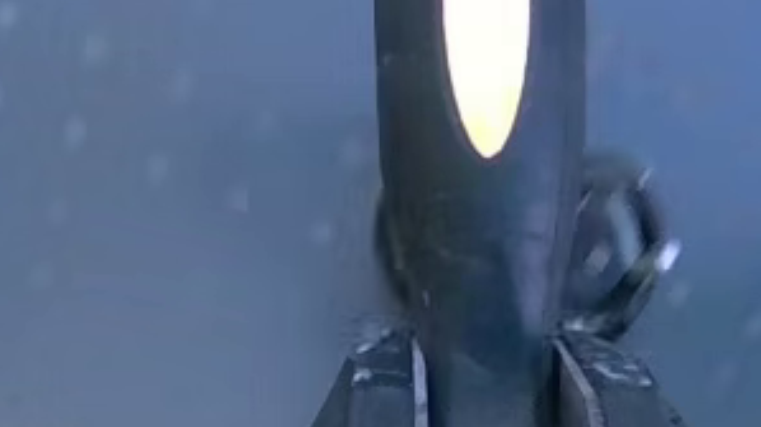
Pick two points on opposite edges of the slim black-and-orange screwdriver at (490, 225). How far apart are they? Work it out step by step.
Physical size: about 2.2 cm
Edges: (387, 228), (570, 223)
Apparent size = sqrt((570 - 387)^2 + (228 - 223)^2) = 183 px
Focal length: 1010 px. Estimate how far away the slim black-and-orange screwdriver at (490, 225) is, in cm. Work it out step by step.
Distance = focal length * physical size / apparent size = 1010 * 2.2 / 183 = 12.1 cm
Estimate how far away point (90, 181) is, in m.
0.284
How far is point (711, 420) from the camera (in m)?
0.297
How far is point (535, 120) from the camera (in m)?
0.112
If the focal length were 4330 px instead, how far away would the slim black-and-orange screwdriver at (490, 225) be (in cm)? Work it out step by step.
Distance = focal length * physical size / apparent size = 4330 * 2.2 / 183 = 52.1 cm
